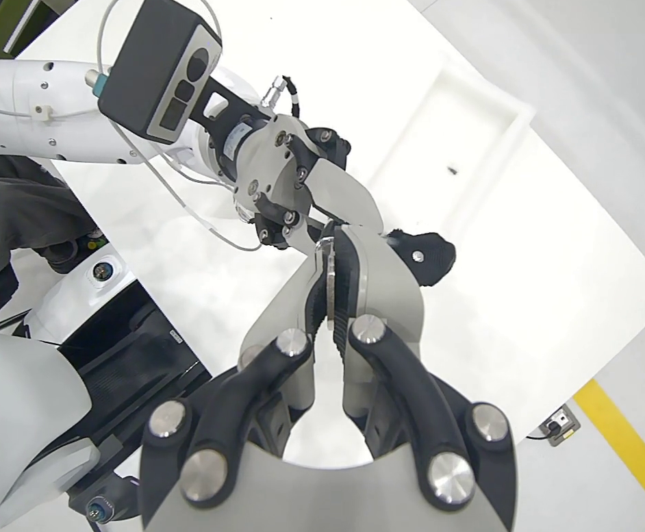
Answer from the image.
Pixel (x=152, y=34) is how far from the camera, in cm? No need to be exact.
Roughly 16 centimetres.
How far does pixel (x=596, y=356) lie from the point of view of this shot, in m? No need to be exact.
Pixel (x=596, y=356) sits about 0.45 metres away.
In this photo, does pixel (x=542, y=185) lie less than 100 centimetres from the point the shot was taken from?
yes
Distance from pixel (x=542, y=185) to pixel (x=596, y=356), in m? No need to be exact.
Looks like 0.26 metres.
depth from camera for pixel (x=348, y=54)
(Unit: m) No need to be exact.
I'd estimate 0.48 metres.
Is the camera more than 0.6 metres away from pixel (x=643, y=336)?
yes
